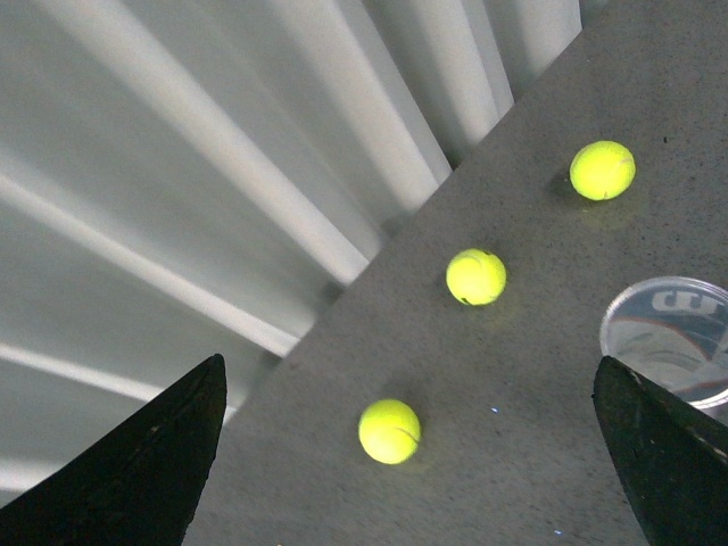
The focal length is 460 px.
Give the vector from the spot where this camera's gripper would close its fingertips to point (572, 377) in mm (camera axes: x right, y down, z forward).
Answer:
(206, 78, 361)

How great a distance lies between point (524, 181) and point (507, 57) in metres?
0.189

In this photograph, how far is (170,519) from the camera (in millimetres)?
79

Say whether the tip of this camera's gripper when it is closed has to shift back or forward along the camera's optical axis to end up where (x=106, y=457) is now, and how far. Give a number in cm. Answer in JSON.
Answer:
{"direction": "back", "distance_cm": 3.3}

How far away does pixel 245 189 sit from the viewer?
518mm

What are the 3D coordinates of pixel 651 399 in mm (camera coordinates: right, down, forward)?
(53, 22, 82)

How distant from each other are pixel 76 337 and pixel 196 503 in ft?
1.600

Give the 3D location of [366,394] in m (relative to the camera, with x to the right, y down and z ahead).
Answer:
(0.004, 0.145, 0.575)

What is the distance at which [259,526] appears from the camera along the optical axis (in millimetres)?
555

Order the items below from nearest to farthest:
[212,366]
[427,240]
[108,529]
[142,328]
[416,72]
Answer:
[108,529] → [212,366] → [142,328] → [416,72] → [427,240]

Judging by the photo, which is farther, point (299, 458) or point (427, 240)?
point (427, 240)

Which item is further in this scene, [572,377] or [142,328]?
[142,328]

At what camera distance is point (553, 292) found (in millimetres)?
519

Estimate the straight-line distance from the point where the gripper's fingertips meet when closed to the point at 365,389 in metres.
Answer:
0.493

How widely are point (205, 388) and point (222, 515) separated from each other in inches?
23.47

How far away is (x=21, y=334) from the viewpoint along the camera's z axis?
451mm

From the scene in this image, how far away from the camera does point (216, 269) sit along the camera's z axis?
0.552 metres

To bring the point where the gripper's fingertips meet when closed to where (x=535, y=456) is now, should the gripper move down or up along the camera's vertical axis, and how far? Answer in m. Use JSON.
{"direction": "down", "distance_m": 0.152}

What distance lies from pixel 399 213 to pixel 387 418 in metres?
0.320

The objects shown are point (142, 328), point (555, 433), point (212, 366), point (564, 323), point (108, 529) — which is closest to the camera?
point (108, 529)

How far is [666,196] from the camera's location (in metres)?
0.507

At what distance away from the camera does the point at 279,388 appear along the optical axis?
0.654 meters

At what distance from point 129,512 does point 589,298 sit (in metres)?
0.513

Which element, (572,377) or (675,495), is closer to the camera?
(675,495)

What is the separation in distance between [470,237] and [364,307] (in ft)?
0.583

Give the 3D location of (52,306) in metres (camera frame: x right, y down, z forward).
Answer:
(-0.320, 0.028, 0.464)

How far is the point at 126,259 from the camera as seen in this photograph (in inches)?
18.58
